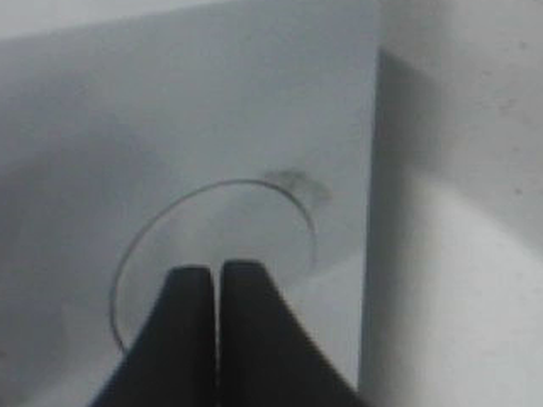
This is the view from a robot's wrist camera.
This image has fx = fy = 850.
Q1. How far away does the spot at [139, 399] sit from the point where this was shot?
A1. That's 8.4 cm.

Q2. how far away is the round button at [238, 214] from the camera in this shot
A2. It's roughly 12.7 cm from the lens.

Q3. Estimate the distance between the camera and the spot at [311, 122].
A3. The depth is 12.6 cm.

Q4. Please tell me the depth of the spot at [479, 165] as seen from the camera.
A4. I'd estimate 14.5 cm.

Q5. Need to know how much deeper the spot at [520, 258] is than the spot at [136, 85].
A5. The spot at [520, 258] is farther by 3.3 cm.

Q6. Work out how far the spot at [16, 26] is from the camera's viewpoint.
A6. About 10.4 cm from the camera.

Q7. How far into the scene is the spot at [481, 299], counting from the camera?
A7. It's roughly 15.2 cm from the lens.

